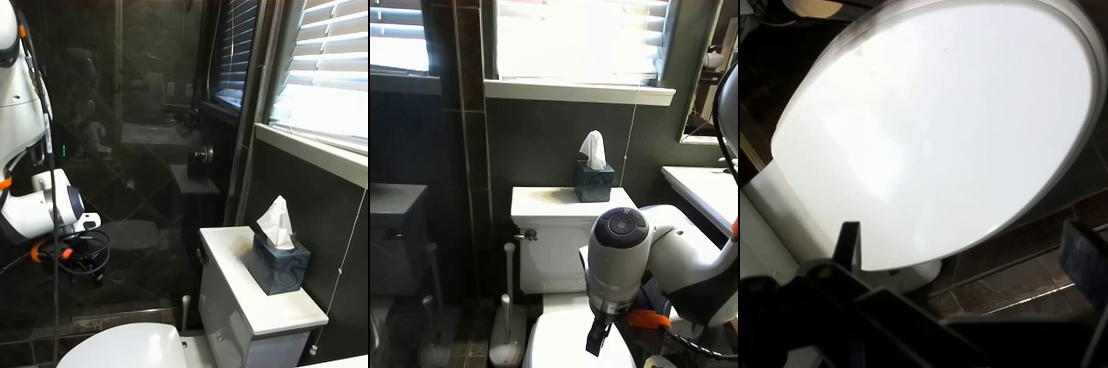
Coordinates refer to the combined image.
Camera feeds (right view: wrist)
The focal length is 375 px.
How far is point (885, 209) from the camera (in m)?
0.554
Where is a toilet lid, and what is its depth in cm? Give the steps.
Pixel: (953, 123)
Edges: (803, 204), (1080, 30)
Size in the image = √((1080 - 803)² + (204 - 30)²) = 327 px
Real size ≈ 43.5 cm
Distance = focal length × real size / size in the image = 375 × 43.5 / 327 = 49.9 cm
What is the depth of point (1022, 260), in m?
0.785
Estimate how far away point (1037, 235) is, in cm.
82.6
